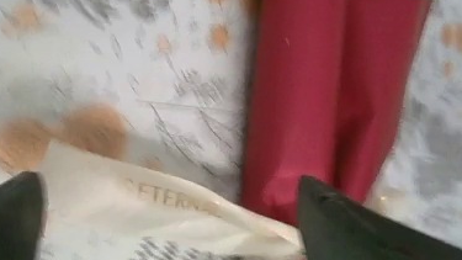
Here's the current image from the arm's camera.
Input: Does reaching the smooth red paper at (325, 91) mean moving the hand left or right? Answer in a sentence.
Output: The side of the gripper that the smooth red paper at (325, 91) is on is the right.
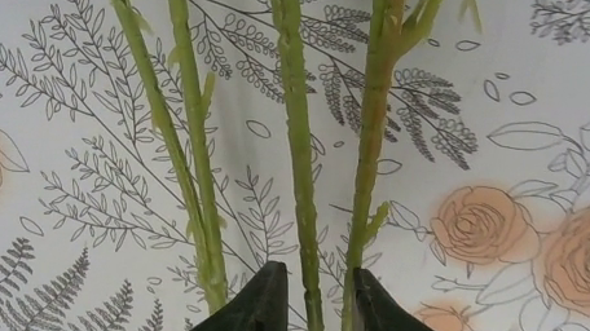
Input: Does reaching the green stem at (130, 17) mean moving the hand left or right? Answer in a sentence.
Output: The side of the gripper that the green stem at (130, 17) is on is the left.
